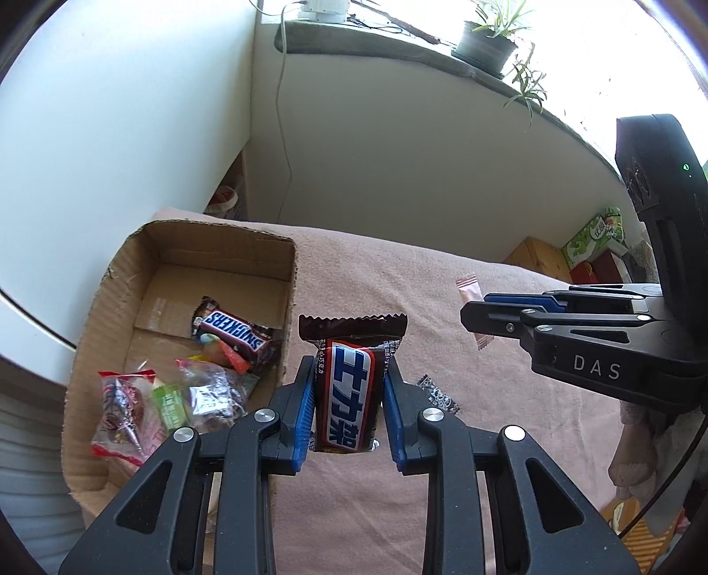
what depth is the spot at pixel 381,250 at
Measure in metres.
Its depth is about 0.308 metres.
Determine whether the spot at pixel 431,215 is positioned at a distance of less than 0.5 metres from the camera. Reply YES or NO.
NO
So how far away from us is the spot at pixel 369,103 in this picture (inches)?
Close to 19.5 inches.
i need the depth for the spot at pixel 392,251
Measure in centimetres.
31.2 centimetres or so.
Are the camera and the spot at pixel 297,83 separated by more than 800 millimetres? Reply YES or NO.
NO
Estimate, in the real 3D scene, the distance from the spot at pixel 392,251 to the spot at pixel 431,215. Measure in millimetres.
Best guess: 548 millimetres.
